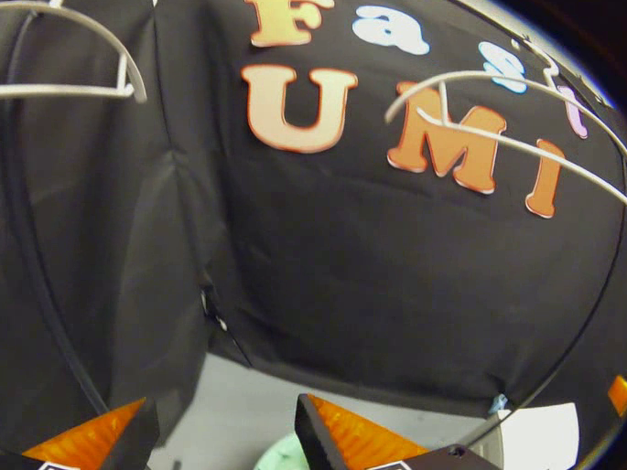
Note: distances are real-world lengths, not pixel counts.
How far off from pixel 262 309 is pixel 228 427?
23.69 inches

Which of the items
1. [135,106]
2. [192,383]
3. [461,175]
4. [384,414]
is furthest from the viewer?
[384,414]

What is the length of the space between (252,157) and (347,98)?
0.38 meters

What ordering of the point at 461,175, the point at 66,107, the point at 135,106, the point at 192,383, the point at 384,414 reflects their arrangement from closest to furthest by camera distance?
the point at 66,107 → the point at 135,106 → the point at 461,175 → the point at 192,383 → the point at 384,414

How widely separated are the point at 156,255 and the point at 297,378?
93.9cm

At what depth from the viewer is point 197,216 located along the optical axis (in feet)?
3.22

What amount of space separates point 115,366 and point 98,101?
2.965 ft

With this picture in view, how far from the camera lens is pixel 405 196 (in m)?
0.89

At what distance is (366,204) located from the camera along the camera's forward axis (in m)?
0.92

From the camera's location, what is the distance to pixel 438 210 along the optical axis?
0.89m

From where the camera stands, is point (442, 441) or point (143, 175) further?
point (442, 441)

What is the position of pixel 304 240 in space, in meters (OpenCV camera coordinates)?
(-0.030, 0.019, 1.000)

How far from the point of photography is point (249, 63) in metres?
0.77

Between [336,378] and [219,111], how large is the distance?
1354mm

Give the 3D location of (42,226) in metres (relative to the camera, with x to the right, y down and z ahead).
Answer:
(-0.571, -0.049, 0.433)

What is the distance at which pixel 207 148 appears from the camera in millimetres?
920

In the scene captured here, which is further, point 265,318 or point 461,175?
point 265,318

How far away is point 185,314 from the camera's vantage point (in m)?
1.01

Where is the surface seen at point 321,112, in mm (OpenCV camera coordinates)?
(51, -422, 824)

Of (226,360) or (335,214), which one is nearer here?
(335,214)

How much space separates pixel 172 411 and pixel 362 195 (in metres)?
1.15

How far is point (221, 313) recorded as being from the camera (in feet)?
3.91

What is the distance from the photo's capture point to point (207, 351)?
1.26 metres
